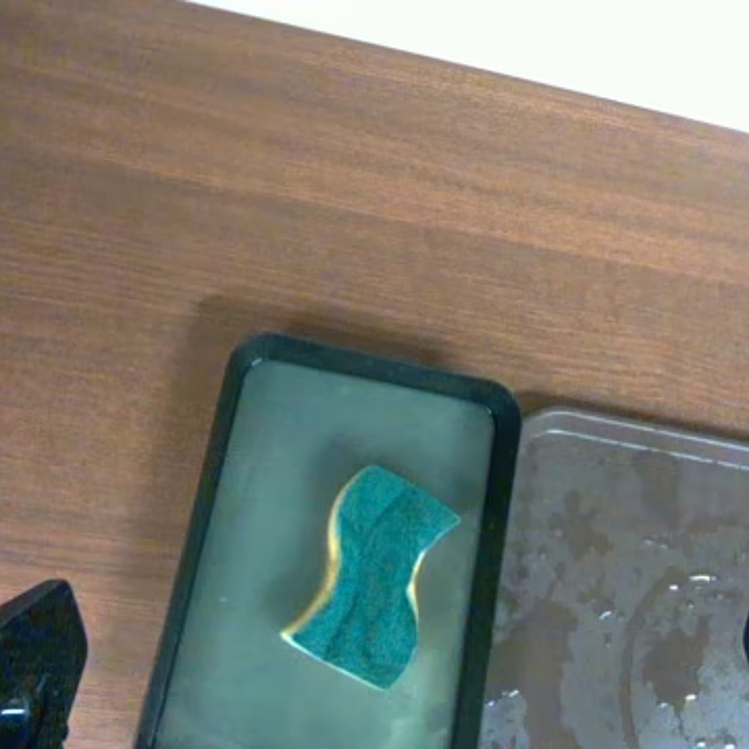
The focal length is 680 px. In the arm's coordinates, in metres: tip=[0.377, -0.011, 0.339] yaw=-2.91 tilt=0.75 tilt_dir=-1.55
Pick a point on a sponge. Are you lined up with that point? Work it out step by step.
Sponge: at (356, 627)
Where the gripper would land if lowered vertically: (311, 574)
Error right in the picture ≈ 0.026 m
Error up in the picture ≈ -0.029 m
Picture right, in the arm's axes = (cos(yaw), sin(yaw)) = (cos(-2.91), sin(-2.91)) = (-0.973, -0.230)
Picture up, in the arm's axes = (-sin(yaw), cos(yaw)) = (0.230, -0.973)
Move = error right · picture right + error up · picture up = 0.026 · (-0.973, -0.230) + (-0.029) · (0.230, -0.973) = (-0.032, 0.022) m
Target = tip + move = (0.377, -0.011) + (-0.032, 0.022) = (0.345, 0.011) m
Distance to move = √((-0.032)² + 0.022²) = 0.039 m
Lined up (within 0.02 m)? 0.039 ≥ 0.02, so no
